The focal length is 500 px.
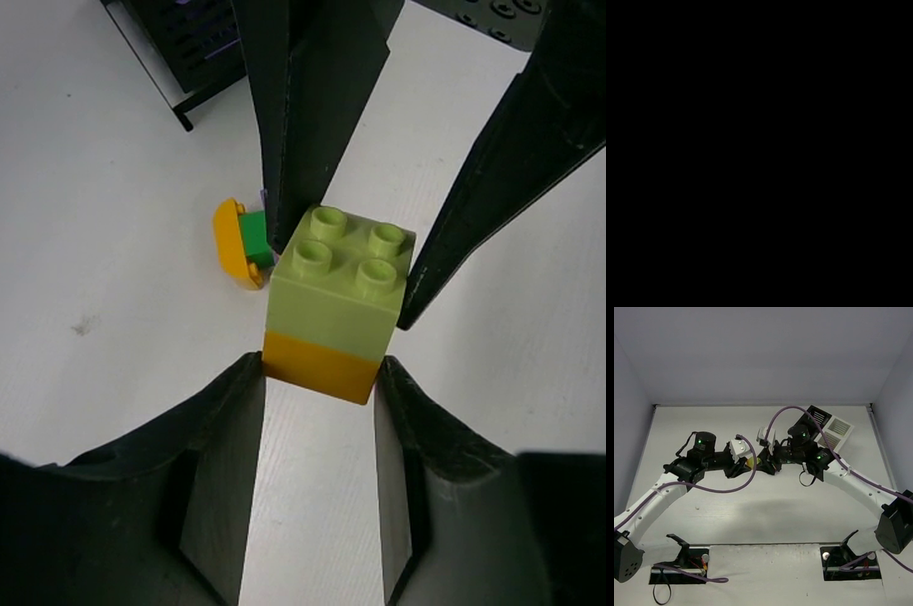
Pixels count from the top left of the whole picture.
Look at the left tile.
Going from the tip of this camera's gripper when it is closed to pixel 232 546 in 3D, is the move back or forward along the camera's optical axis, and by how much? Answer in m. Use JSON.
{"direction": "back", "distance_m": 0.045}

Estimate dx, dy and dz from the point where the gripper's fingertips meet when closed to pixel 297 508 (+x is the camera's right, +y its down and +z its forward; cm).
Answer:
(-0.8, 11.9, 18.2)

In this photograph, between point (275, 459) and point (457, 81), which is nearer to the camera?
point (275, 459)

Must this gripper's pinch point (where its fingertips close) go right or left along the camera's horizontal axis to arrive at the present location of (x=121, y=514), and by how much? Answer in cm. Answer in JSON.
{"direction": "left", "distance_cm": 2.3}

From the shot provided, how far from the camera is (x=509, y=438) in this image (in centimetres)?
31.9

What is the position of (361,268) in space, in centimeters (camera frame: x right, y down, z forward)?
(1.4, -0.8, 11.6)

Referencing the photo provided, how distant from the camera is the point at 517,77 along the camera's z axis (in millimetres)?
78

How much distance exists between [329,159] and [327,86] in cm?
2.4

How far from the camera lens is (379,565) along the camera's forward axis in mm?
313

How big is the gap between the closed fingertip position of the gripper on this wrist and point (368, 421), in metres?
0.20

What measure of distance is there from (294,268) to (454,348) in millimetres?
250

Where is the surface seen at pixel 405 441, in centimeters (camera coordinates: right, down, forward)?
(1.7, 2.3, 8.2)

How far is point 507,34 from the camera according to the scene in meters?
0.12

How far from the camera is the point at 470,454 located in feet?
0.24

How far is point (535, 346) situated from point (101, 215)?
1.147 feet

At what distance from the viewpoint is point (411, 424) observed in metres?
0.09

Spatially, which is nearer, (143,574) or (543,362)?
(143,574)

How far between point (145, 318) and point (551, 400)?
0.30 meters

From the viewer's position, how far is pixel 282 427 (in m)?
0.35

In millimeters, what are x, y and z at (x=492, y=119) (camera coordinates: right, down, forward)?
(34, -33, 86)

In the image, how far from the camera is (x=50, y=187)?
0.43 m

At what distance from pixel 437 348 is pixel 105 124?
33.6 centimetres

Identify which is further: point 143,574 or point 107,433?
point 107,433

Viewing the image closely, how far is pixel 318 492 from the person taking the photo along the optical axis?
331mm

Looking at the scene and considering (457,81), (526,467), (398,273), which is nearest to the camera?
(526,467)

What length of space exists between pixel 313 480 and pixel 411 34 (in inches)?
14.33

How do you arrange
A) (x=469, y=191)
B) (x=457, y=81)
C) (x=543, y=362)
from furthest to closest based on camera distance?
1. (x=457, y=81)
2. (x=543, y=362)
3. (x=469, y=191)
